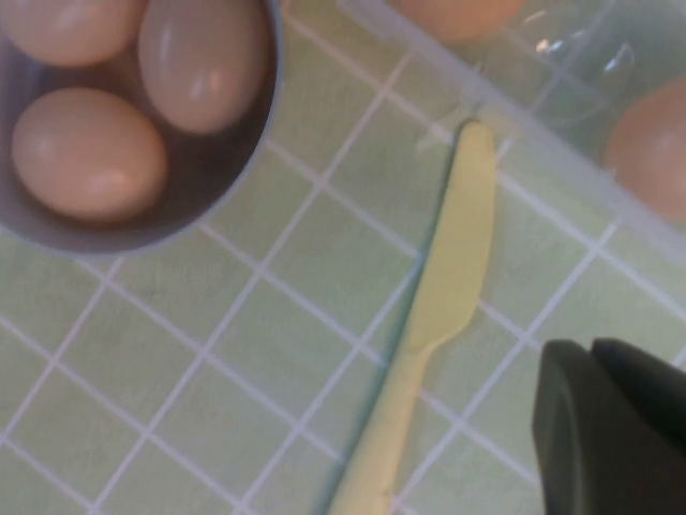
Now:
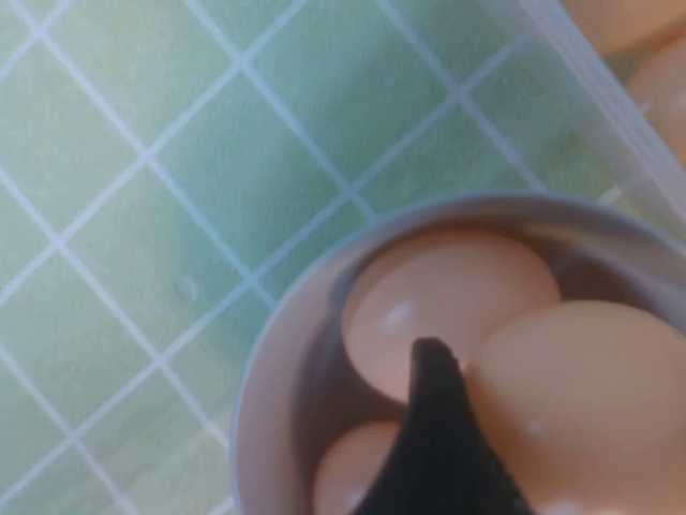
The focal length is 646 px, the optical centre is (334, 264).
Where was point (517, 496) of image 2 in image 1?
on the gripper
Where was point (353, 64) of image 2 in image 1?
out of view
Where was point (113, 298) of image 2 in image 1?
out of view
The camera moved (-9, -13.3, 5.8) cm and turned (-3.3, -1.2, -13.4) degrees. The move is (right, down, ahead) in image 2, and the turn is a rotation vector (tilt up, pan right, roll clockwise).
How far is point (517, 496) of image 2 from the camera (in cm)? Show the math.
In image 1: it moves with the camera, so can't triangulate
Depth by eye ≈ 6.8 cm
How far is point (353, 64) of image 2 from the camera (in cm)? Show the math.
In image 1: out of view, so can't triangulate
Depth by eye ≈ 18.6 cm
